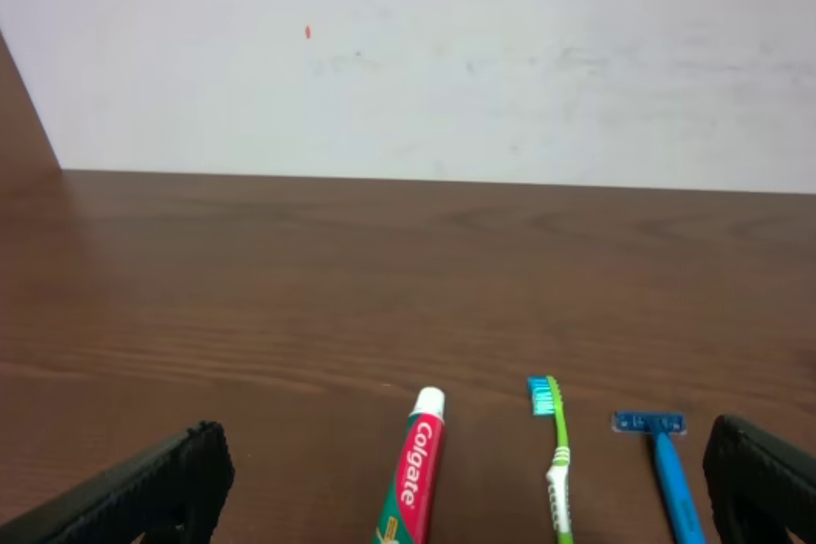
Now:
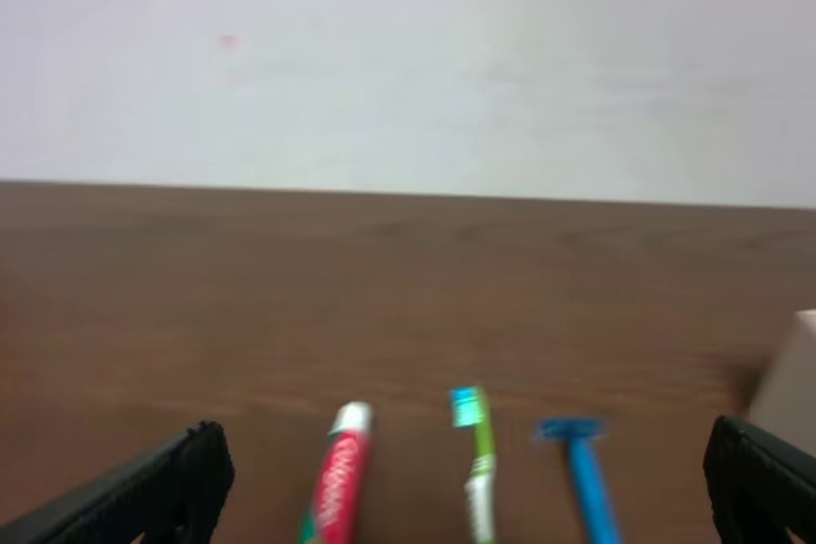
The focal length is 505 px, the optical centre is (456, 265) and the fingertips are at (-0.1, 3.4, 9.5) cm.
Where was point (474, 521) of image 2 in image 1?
[554, 511]
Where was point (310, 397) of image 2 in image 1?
[386, 380]
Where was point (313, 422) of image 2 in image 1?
[390, 404]
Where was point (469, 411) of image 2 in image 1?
[548, 400]
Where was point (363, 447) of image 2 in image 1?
[437, 432]
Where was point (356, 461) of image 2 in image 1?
[431, 445]
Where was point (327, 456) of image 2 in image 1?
[406, 438]
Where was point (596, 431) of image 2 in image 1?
[682, 426]
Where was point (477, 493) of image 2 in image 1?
[557, 483]
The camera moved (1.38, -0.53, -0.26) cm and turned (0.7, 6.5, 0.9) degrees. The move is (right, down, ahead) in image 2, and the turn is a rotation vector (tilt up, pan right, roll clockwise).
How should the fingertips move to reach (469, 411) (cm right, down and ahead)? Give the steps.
In image 1: (548, 400)
Lens distortion: small
Corrected for the turn = (548, 400) rotated by (-0.7, -6.5, -0.9) degrees = (492, 404)
Shift in x = 492 - 469 = 23 px
Pixels from centre = 492 - 456 = 36 px
Depth = (focal length * move right - pixels from centre * move ahead) / shift = (505 * 1.38 - 36 * (-0.26)) / 23 = (696.9 - (-9.36)) / 23 = 706.26 / 23 = 30.7 cm
Right of the camera = (x - centre x) * depth / focal length = (469 - 456) * 30.7 / 505 = 0.8 cm
Down from the camera = (y - centre y) * depth / focal length = (411 - 265) * 30.7 / 505 = 8.9 cm
Offset = (right, down, depth) - fingertips = (0.8, 8.9, 30.7) - (-0.1, 3.4, 9.5) = (0.9, 5.5, 21.2) cm
Between the fingers? no
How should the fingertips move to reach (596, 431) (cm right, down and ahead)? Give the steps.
In image 1: (682, 426)
Lens distortion: small
Corrected for the turn = (682, 426) rotated by (-0.7, -6.5, -0.9) degrees = (619, 423)
Shift in x = 619 - 596 = 23 px
Pixels from centre = 619 - 456 = 163 px
Depth = (focal length * move right - pixels from centre * move ahead) / shift = (505 * 1.38 - 163 * (-0.26)) / 23 = (696.9 - (-42.38)) / 23 = 739.28 / 23 = 32.1 cm
Right of the camera = (x - centre x) * depth / focal length = (596 - 456) * 32.1 / 505 = 8.9 cm
Down from the camera = (y - centre y) * depth / focal length = (431 - 265) * 32.1 / 505 = 10.6 cm
Offset = (right, down, depth) - fingertips = (8.9, 10.6, 32.1) - (-0.1, 3.4, 9.5) = (9.0, 7.2, 22.6) cm
Between the fingers? no
